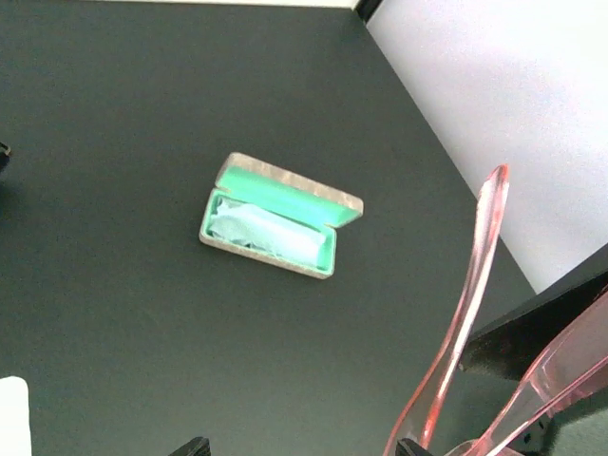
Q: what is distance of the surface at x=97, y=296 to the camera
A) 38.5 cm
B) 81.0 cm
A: A)
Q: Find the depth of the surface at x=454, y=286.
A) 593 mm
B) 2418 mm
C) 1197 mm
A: A)
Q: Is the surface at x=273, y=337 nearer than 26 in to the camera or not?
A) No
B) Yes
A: B)
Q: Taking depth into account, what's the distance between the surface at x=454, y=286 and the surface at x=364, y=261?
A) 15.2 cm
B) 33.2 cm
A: A)
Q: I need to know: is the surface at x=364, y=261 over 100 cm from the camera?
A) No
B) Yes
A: A)
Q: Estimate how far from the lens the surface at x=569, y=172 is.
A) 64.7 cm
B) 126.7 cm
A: A)
